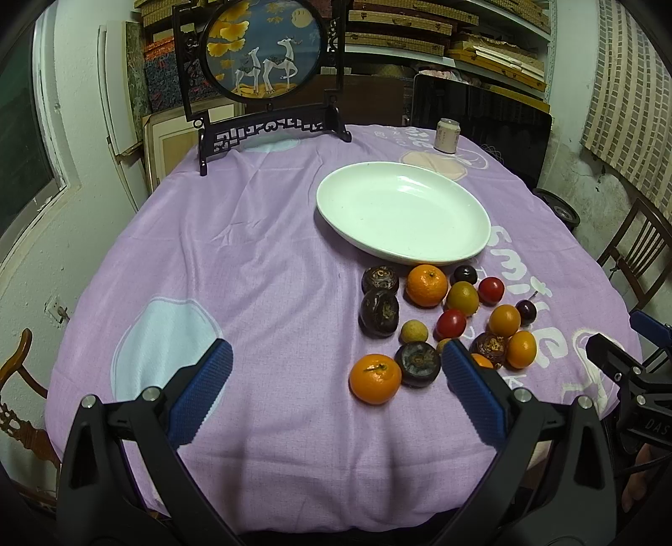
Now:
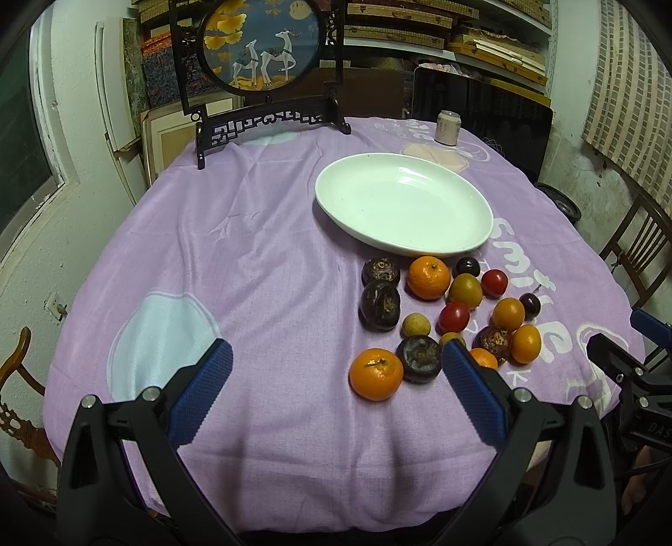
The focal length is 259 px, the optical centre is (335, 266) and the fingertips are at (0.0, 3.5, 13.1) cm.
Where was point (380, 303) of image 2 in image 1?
[379, 310]
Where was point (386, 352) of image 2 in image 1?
[385, 357]
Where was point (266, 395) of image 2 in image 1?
[267, 399]
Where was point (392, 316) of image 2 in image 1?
[390, 323]
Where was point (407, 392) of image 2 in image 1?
[405, 396]
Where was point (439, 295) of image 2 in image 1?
[436, 302]
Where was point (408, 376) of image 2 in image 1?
[406, 380]
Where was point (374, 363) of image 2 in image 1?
[373, 368]
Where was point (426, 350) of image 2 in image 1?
[424, 356]
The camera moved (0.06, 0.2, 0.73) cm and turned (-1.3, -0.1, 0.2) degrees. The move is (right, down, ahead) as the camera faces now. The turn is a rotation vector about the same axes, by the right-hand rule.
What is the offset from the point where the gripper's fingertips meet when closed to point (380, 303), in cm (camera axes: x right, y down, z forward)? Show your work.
In image 1: (379, 310)
Lens distortion: small
Without the rotation = (379, 310) rotated by (1.3, 0.1, -0.2) degrees = (379, 304)
Parallax in x = 379 - 380 = -1 px, too small to triangulate
Depth ~ 21.7 cm
Right of the camera = (x - centre x) * depth / focal length = (380 - 335) * 21.7 / 259 = 3.8 cm
Down from the camera = (y - centre y) * depth / focal length = (303 - 266) * 21.7 / 259 = 3.1 cm
From the fingertips = (right, down, depth) - fingertips = (3.8, 3.1, 21.7) - (0.0, 3.5, 13.1) = (3.8, -0.4, 8.6) cm
Is that point where the fingertips would close? no
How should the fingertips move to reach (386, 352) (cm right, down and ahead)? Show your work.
In image 1: (385, 357)
Lens distortion: small
Without the rotation = (385, 357) rotated by (1.3, 0.1, -0.2) degrees = (385, 350)
Parallax in y = 350 - 352 = -2 px, too small to triangulate
Depth ~ 18.2 cm
Right of the camera ~ 3.8 cm
Down from the camera ~ 6.3 cm
From the fingertips = (right, down, depth) - fingertips = (3.8, 6.3, 18.2) - (0.0, 3.5, 13.1) = (3.8, 2.8, 5.1) cm
Is that point where the fingertips would close? no
